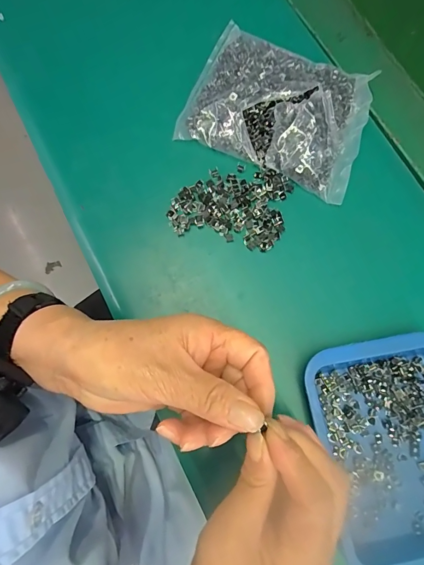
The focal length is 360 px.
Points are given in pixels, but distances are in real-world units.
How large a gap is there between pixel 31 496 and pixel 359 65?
17.71 inches

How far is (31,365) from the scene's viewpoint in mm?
228

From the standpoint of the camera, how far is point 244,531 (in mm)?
193

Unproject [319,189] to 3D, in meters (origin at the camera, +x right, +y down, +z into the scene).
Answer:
(0.098, -0.085, 0.330)

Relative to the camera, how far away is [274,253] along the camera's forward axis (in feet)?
1.060

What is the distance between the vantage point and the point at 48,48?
93.4cm

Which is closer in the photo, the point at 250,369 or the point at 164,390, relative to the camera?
the point at 164,390

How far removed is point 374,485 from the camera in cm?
27.2

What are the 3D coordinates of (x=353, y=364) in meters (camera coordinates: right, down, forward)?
(0.115, 0.066, 0.292)

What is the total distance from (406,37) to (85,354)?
3.102 feet

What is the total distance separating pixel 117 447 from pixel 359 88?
0.416 meters

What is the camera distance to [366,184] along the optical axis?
329mm

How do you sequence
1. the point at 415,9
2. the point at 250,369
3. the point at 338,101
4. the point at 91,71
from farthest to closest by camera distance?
the point at 91,71 → the point at 415,9 → the point at 338,101 → the point at 250,369

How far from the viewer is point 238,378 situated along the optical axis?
0.221 metres

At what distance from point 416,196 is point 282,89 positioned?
15.6 centimetres

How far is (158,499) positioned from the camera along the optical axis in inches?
16.43

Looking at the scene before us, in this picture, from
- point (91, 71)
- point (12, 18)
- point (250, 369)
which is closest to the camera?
point (250, 369)

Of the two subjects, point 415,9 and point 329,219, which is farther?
point 415,9

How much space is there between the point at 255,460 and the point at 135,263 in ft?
0.648

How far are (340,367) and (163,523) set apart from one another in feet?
0.942

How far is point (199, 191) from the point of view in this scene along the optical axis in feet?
1.088

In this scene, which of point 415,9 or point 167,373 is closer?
point 167,373

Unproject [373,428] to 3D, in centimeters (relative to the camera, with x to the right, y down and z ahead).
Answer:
(12.6, 11.4, 28.1)
